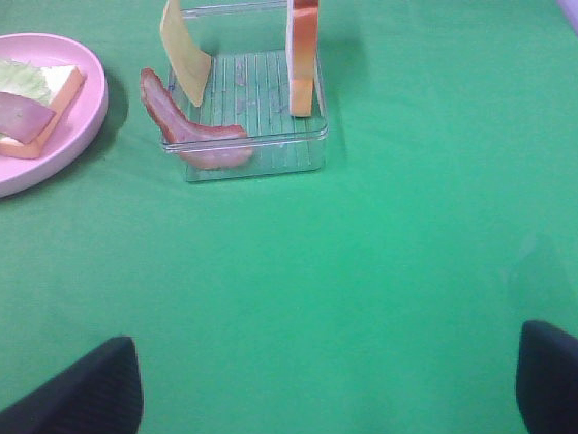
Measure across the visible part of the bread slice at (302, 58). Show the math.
Physical span ≈ 2.3 cm
Opposite edges: (287, 58), (315, 58)
Apparent span = 315 - 287 = 28 px
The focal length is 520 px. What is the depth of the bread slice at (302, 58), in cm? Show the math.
Distance from the camera = focal length × physical span / apparent span = 520 × 2.3 / 28 = 42.7 cm
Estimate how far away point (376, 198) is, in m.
0.423
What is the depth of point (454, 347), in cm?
34.7
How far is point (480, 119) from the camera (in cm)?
47.2
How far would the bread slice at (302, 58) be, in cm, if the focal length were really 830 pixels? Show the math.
Distance from the camera = focal length × physical span / apparent span = 830 × 2.3 / 28 = 68.2 cm
